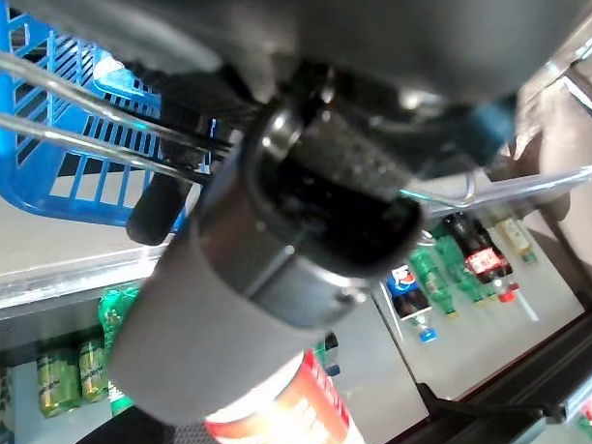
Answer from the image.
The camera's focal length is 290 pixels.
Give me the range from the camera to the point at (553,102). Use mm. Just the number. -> 1159
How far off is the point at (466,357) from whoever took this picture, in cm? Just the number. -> 74.7
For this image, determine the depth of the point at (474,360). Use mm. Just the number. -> 747
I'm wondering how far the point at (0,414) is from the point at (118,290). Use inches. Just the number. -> 11.3
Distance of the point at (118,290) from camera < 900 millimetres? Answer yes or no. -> yes
